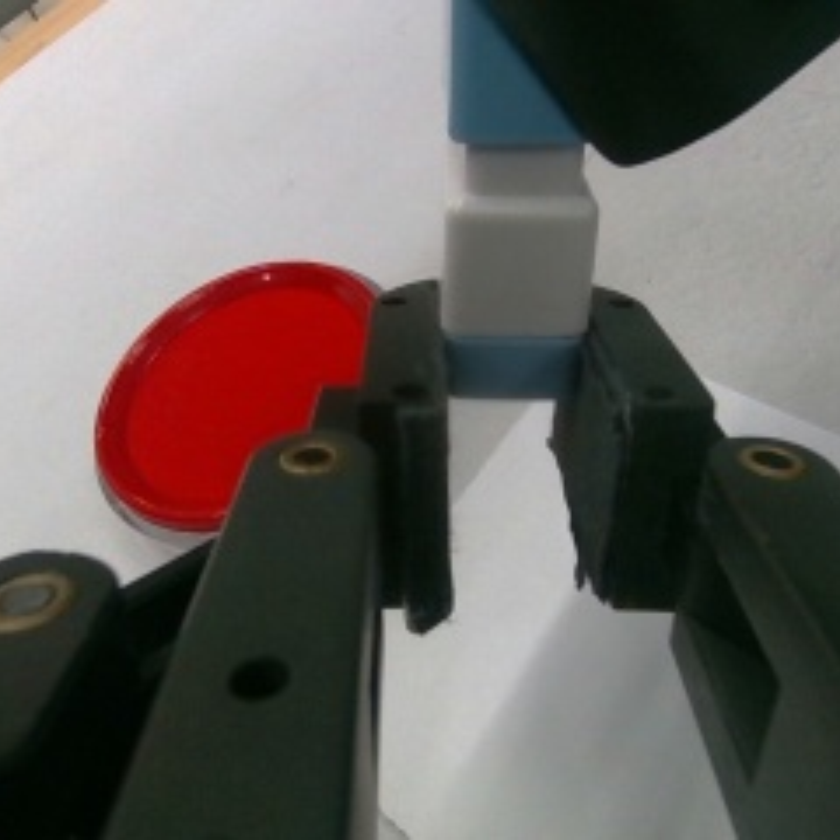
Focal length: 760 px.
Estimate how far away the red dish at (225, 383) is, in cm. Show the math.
Physical size ≈ 7.7 cm
Edges: (112, 499), (339, 266)
Size in pixels = √((339 - 112)² + (499 - 266)²) = 325 px
Depth = focal length × physical size / size in pixels = 760 × 7.7 / 325 = 18.0 cm
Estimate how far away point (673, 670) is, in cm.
13.2
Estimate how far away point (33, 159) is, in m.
0.300
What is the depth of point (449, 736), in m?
0.136
